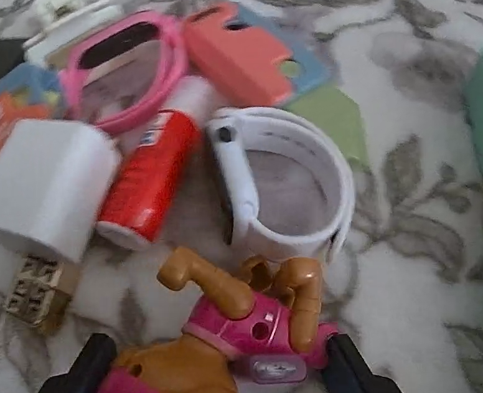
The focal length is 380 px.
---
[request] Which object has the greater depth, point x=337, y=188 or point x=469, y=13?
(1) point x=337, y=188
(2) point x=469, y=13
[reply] 2
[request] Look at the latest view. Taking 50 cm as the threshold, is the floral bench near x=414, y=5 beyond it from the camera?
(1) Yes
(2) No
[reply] 2
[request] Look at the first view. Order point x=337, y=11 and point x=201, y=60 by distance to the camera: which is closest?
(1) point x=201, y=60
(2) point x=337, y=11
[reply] 1
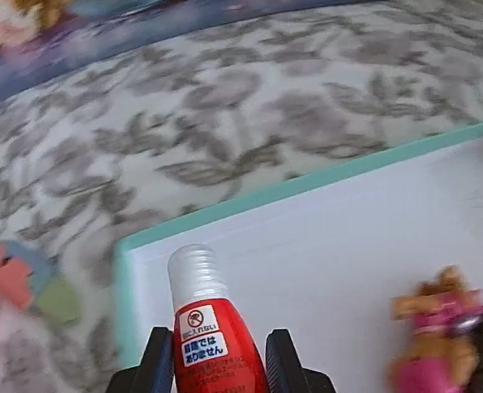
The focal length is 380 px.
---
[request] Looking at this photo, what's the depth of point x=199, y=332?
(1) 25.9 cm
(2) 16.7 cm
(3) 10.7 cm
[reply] 3
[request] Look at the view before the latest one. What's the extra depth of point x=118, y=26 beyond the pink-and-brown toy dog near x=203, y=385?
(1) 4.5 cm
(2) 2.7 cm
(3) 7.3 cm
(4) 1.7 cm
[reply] 3
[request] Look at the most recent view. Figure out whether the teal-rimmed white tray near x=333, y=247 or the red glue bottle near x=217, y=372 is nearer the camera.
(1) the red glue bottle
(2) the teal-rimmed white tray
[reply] 1
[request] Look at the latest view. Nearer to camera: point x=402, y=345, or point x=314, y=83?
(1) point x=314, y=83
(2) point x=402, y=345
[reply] 2
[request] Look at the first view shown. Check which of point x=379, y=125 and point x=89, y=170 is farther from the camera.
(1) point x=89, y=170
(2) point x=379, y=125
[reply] 2
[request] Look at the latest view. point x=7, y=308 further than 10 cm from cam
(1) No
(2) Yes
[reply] 2
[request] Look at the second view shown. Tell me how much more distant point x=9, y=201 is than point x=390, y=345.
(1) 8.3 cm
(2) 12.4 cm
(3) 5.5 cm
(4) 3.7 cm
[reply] 2
